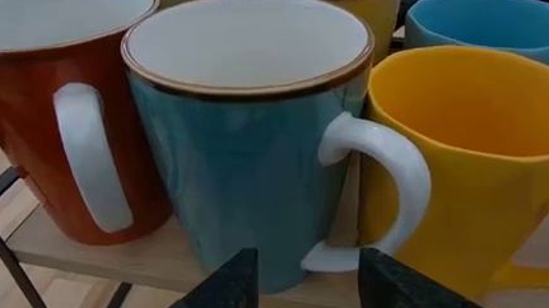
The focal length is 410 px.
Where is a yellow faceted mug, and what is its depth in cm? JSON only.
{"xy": [477, 168], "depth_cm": 13.1}
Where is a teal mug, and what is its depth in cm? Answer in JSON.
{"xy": [247, 130], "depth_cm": 13.2}
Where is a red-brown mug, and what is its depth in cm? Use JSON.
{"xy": [56, 105], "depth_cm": 15.1}
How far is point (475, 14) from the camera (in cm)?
24.2
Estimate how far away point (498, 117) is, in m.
0.188
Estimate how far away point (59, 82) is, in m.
0.155
